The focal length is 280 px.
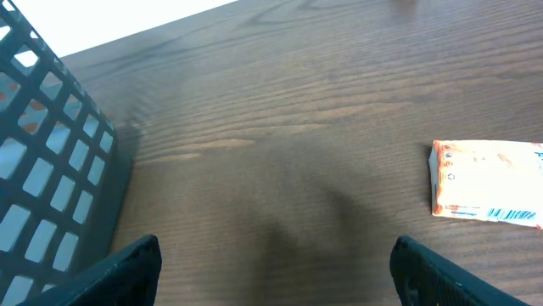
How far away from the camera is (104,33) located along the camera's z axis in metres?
0.524

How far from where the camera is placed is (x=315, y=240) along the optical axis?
21.1 centimetres

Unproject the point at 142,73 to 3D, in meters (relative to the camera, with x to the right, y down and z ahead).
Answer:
(-0.201, -0.124, 0.423)

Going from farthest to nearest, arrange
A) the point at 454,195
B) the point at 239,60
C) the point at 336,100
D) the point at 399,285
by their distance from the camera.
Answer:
1. the point at 239,60
2. the point at 336,100
3. the point at 454,195
4. the point at 399,285

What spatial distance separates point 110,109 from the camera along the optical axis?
1.266 feet

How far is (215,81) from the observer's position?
1.191 feet

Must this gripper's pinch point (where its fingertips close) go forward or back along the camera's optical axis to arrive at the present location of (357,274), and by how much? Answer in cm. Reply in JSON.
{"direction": "forward", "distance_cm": 9.5}

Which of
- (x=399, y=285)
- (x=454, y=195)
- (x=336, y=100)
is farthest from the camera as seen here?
(x=336, y=100)

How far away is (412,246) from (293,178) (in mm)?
167

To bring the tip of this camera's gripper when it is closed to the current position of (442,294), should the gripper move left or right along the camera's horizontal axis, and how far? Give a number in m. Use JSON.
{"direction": "right", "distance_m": 0.043}

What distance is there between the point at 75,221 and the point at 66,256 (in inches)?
1.00

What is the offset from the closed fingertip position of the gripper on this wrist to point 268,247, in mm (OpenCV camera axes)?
(-2, 40, 122)

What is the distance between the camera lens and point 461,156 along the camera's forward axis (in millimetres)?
191

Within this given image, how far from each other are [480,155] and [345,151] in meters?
0.099

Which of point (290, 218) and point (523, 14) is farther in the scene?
point (523, 14)

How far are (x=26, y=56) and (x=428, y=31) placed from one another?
1.278 ft

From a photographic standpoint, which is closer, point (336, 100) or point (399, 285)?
point (399, 285)

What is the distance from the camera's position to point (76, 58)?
1.699 feet

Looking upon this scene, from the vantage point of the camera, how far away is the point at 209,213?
0.248m

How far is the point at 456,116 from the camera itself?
0.797ft

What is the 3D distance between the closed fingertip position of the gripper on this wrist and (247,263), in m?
0.130

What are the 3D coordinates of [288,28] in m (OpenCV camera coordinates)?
(0.022, -0.180, 0.395)

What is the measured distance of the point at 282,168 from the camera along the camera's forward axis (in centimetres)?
25.7

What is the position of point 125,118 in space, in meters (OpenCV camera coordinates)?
(-0.195, -0.047, 0.365)

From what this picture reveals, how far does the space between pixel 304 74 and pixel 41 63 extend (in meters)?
0.245

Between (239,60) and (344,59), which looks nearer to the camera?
(344,59)

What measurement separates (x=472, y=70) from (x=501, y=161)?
13.1cm
